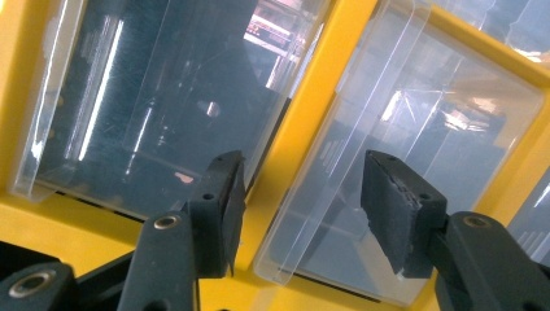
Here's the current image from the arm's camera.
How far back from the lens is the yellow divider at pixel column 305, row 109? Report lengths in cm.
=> 10.1
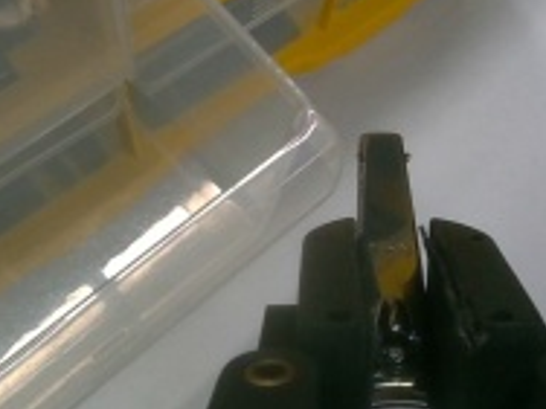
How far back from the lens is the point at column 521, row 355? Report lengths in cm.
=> 7.2
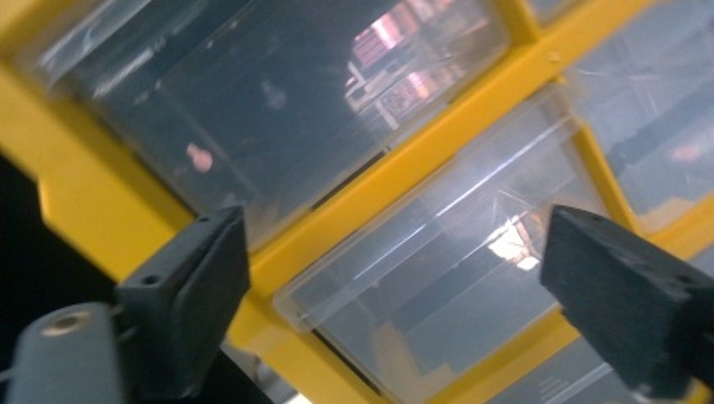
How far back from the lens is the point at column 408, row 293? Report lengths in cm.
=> 13.8
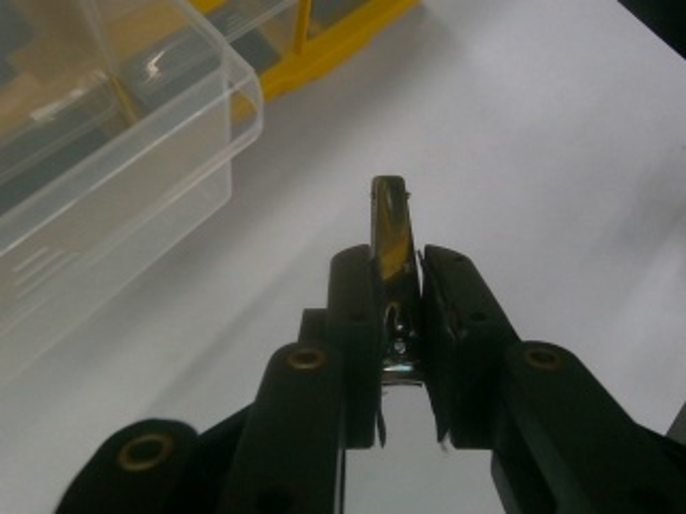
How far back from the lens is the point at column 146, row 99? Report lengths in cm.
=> 21.4
